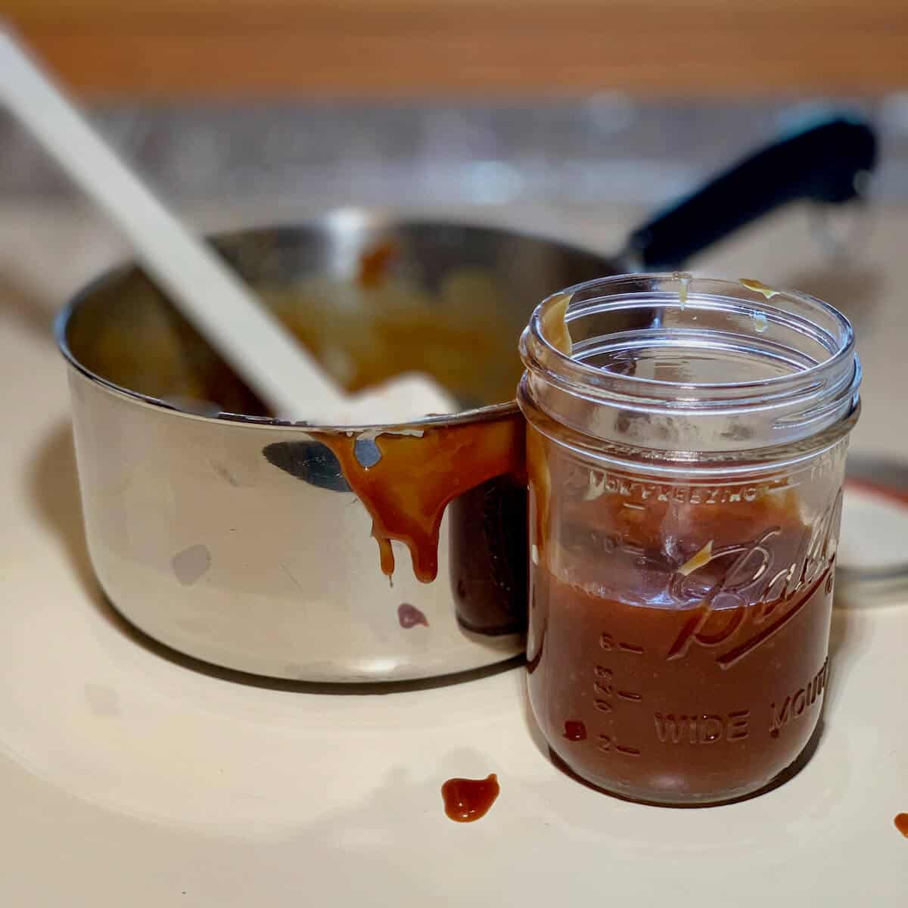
> Tell me the distance between the camera and the stainless steel saucepan. In inches, please. No need to be exact. Leave out the unit.
20
> how wide would u say the glass mason jar seen at column 682, row 528 is
In inches, please. No need to be exact. Leave out the unit.
3
> Sanity check: how long is the glass mason jar seen at column 682, row 528 really (inches)? No need to be exact. Leave out the unit.
5
